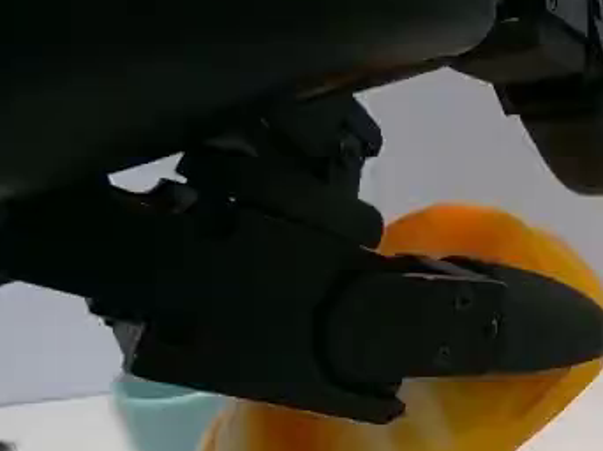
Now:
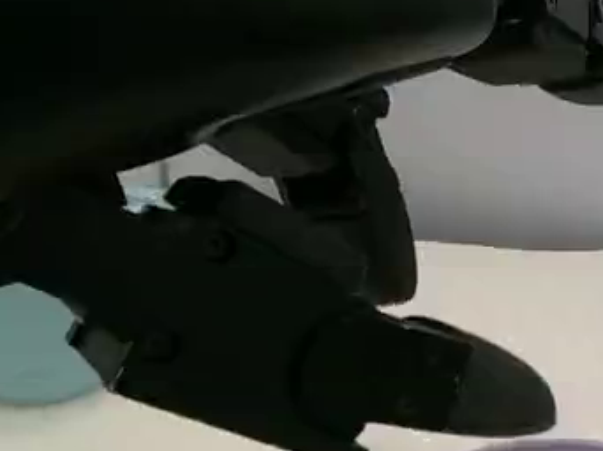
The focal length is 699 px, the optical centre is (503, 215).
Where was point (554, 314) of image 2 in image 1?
out of view
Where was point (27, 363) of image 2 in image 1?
out of view
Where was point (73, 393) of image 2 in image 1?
out of view
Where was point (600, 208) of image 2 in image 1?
out of view
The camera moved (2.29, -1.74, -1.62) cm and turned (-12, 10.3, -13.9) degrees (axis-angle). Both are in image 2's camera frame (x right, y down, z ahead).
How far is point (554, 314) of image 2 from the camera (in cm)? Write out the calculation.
Match in image 1: out of view, so can't triangulate
Depth by eye: about 40.1 cm
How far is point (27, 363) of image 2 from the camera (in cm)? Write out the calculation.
Match in image 1: out of view, so can't triangulate
Depth by eye: about 27.9 cm
